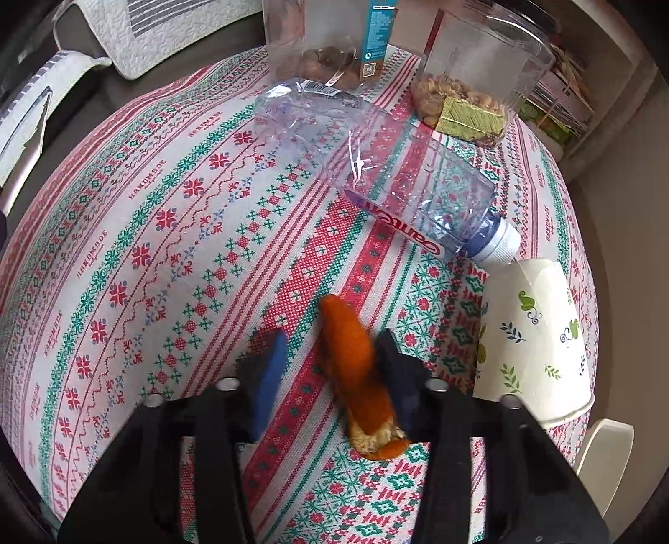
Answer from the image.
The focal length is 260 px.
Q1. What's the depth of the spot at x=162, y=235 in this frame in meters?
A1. Estimated at 0.133 m.

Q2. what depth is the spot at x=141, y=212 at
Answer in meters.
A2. 0.138 m or so.

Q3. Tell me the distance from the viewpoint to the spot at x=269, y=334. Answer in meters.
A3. It's 0.123 m away.

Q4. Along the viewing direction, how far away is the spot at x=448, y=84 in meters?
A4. Roughly 0.163 m.

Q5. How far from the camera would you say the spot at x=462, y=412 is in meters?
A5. Close to 0.061 m.

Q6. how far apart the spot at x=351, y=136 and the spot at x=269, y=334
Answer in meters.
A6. Roughly 0.113 m in a straight line.

